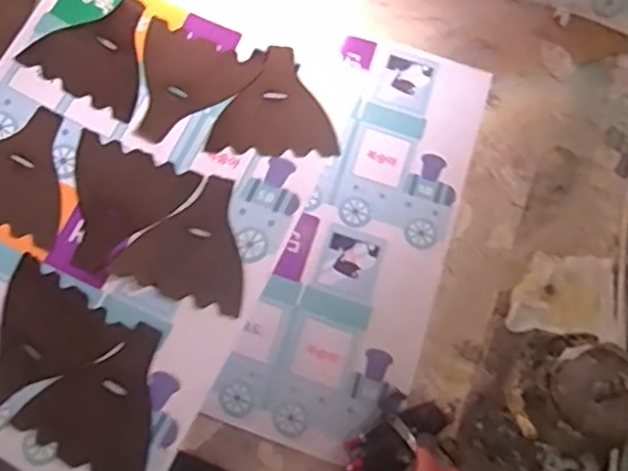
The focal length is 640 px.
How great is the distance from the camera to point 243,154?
687mm

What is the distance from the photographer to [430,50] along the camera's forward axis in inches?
33.28

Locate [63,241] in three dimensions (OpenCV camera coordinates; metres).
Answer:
(-0.264, 0.006, 0.649)

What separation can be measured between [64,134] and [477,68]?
52.2cm

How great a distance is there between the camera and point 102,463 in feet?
1.82

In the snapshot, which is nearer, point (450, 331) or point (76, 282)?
point (76, 282)

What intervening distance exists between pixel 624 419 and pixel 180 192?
471 millimetres

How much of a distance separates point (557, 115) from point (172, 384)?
0.58 m

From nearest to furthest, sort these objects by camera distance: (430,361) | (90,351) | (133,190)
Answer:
1. (90,351)
2. (133,190)
3. (430,361)

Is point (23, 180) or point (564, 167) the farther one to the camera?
point (564, 167)

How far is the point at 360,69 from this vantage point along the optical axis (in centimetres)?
83.0

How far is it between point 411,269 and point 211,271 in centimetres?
25.7

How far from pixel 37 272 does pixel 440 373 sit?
0.45m

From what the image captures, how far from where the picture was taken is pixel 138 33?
0.71 m

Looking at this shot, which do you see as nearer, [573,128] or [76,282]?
[76,282]

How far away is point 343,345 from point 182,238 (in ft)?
0.74

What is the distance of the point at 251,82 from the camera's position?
2.344ft

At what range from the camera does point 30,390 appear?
0.59m

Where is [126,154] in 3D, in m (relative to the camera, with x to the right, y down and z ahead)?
(-0.206, -0.089, 0.680)

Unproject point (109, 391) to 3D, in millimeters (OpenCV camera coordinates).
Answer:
(-191, 145, 586)

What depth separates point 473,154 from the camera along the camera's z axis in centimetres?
81.8

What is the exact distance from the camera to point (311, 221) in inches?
30.52

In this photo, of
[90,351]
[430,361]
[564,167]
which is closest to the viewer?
[90,351]
